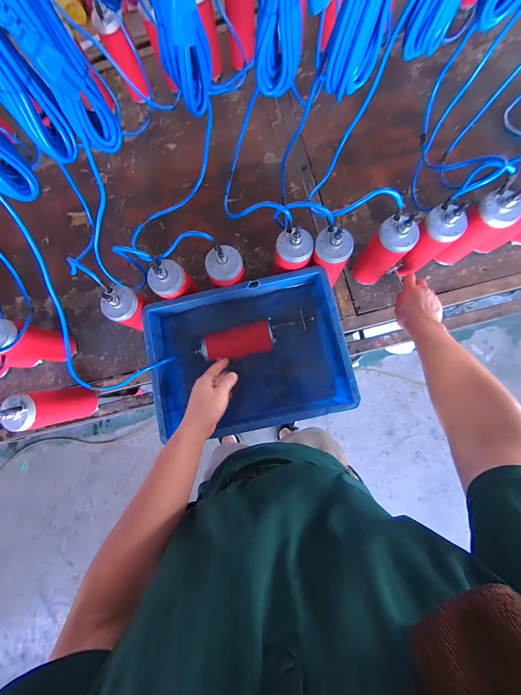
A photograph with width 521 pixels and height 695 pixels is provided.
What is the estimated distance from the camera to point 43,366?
2.196 ft

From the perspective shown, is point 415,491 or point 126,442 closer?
point 415,491

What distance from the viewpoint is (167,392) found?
0.521 m

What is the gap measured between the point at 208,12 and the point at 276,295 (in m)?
0.729

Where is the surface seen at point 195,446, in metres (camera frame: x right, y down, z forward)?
(-0.107, 0.162, 0.397)

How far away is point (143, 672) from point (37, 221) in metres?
0.945

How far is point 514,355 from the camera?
1273 millimetres

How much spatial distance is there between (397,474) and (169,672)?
1.419 meters

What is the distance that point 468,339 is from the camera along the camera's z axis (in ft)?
4.416

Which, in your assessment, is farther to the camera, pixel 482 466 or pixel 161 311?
pixel 161 311

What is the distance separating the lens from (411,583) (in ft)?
0.643

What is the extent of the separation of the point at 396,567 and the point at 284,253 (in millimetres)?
471

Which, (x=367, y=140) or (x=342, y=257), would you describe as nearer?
(x=342, y=257)

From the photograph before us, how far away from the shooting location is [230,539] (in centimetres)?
25.3

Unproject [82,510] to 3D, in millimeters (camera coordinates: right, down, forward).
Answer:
(-1028, 940, 1401)

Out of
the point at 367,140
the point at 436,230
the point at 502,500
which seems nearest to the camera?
the point at 502,500

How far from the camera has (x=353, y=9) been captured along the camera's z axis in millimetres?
286

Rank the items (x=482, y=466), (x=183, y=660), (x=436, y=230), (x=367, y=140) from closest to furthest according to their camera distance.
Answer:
1. (x=183, y=660)
2. (x=482, y=466)
3. (x=436, y=230)
4. (x=367, y=140)

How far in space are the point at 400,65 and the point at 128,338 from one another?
1.088 metres

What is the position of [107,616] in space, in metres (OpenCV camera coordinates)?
(-0.172, 0.302, 0.272)

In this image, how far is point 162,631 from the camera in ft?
0.639

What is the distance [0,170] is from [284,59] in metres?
0.427

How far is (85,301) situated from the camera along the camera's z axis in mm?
680
